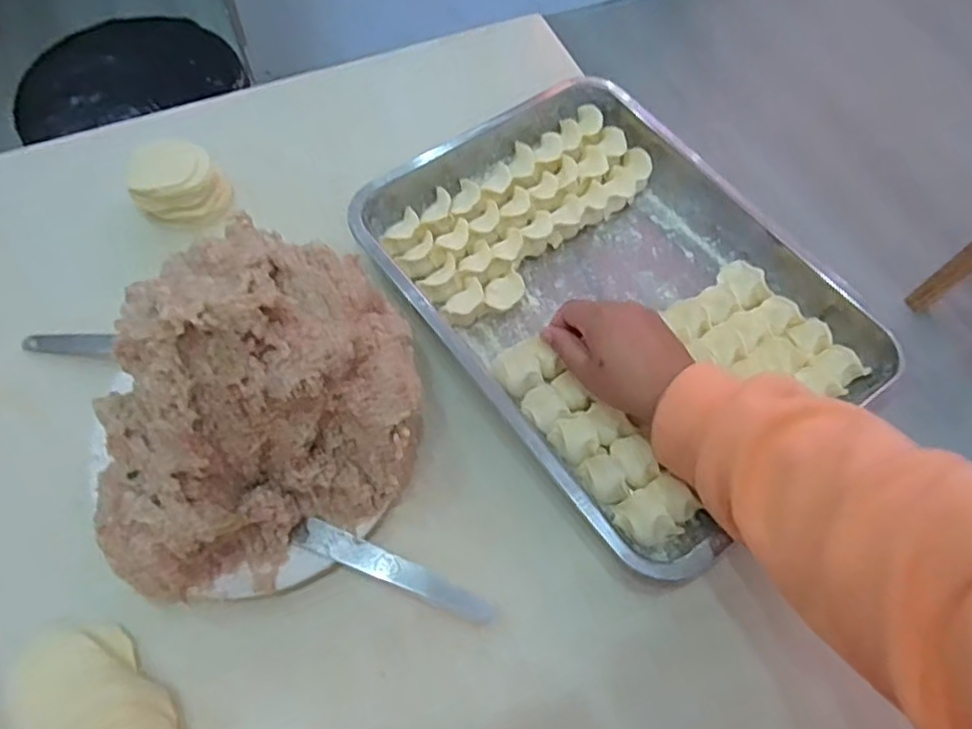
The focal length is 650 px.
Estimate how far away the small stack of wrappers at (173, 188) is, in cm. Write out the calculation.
Endpoints: (126, 185), (231, 186)
True size ≈ 9.2 cm
Apparent size = √((231 − 126)² + (186 − 185)²) = 105 px
Depth = focal length × true size / apparent size = 650 × 9.2 / 105 = 57.0 cm
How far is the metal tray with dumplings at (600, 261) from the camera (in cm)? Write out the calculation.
Endpoints: (370, 181), (731, 542)
True size ≈ 42.5 cm
Apparent size = √((731 − 370)² + (542 − 181)²) = 511 px
Depth = focal length × true size / apparent size = 650 × 42.5 / 511 = 54.1 cm
